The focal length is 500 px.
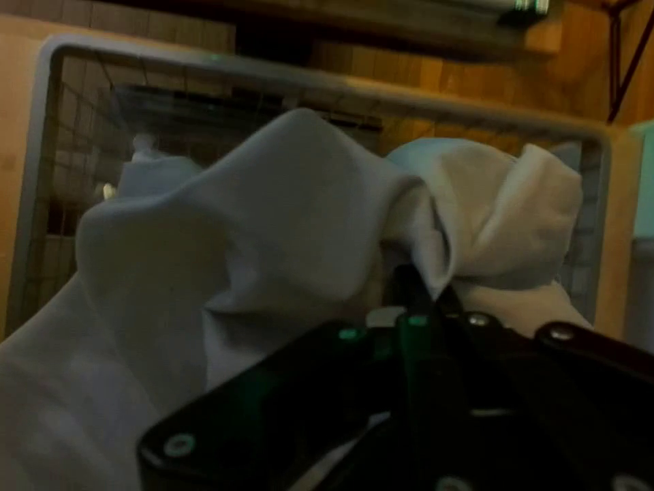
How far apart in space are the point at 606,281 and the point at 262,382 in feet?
1.61

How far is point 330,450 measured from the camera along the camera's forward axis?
0.376 feet

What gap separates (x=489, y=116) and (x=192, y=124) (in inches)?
12.75

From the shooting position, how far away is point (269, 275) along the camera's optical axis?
149 millimetres

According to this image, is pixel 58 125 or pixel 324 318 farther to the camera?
pixel 58 125

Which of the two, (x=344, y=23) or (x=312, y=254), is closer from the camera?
(x=312, y=254)

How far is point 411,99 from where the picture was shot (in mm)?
443

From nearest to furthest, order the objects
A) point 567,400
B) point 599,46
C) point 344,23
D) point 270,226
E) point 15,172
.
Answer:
point 567,400 → point 270,226 → point 15,172 → point 344,23 → point 599,46

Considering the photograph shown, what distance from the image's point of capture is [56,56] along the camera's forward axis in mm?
395

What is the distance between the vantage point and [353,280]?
15.2 cm

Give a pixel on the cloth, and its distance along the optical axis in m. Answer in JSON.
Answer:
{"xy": [294, 211], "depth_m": 0.152}

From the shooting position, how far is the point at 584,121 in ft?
1.59

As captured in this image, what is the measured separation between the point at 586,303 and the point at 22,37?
55.6 centimetres

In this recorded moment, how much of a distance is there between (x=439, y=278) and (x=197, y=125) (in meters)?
0.49

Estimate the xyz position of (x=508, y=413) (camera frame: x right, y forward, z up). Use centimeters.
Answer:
(3.5, 9.5, -3.2)

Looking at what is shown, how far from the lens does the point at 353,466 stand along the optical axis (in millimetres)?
84

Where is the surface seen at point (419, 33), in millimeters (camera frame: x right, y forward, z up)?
(93, 505, 214)

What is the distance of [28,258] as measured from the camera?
0.41 metres
